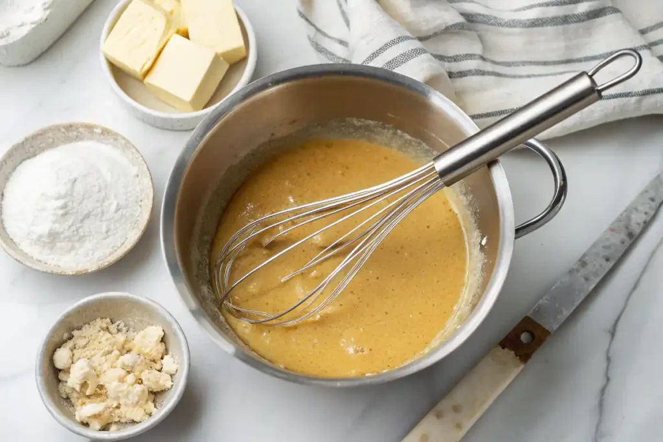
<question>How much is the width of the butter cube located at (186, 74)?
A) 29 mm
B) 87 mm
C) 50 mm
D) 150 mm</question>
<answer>C)</answer>
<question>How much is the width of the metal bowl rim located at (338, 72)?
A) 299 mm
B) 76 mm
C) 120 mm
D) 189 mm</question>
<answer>D)</answer>
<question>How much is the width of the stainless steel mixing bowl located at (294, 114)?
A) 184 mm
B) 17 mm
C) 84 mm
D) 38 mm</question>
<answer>A)</answer>
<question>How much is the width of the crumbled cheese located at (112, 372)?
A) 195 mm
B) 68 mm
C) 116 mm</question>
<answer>B)</answer>
